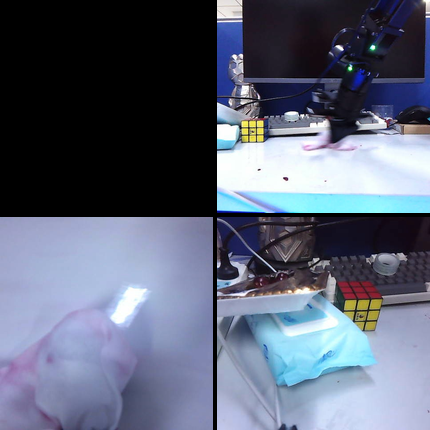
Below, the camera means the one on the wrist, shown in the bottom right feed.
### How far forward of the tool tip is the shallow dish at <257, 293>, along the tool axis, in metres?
about 0.14 metres

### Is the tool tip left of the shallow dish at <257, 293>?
nope

